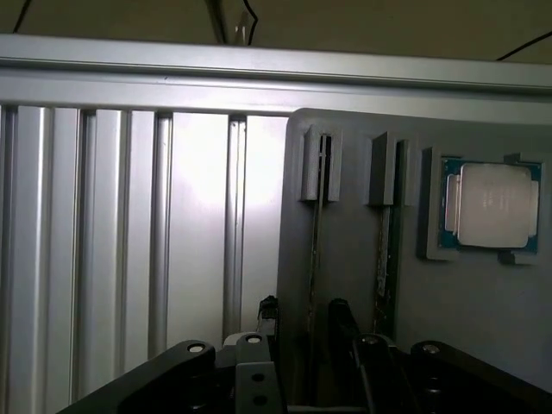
The difference in camera distance, the spot at (172, 25) minus the spot at (12, 236), is 32.1 inches.
The z-distance from the camera to the spot at (286, 130) is 7.1 inches.
Of the spot at (506, 36) and the spot at (255, 159), the one with the larger depth is the spot at (506, 36).
Along the camera's viewing axis, the spot at (243, 21) is 38.9 inches out.
The distance from the camera to the spot at (504, 335) is 7.2 inches.
